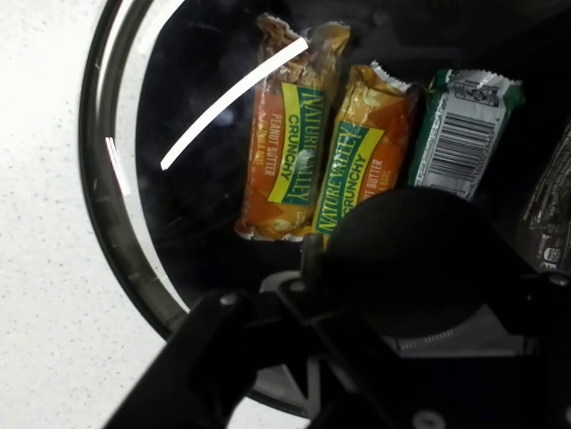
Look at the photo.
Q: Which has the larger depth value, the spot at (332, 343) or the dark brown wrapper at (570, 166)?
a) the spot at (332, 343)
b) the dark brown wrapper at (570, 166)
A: b) the dark brown wrapper at (570, 166)
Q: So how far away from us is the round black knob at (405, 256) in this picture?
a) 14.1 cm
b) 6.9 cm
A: a) 14.1 cm
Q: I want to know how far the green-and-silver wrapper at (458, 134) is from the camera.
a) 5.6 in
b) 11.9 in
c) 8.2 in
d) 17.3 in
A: c) 8.2 in
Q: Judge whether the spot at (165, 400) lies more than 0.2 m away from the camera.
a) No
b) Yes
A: a) No
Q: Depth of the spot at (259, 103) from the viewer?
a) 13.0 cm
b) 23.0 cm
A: b) 23.0 cm
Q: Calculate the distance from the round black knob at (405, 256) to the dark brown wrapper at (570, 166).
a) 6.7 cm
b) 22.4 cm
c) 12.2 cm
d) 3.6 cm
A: c) 12.2 cm
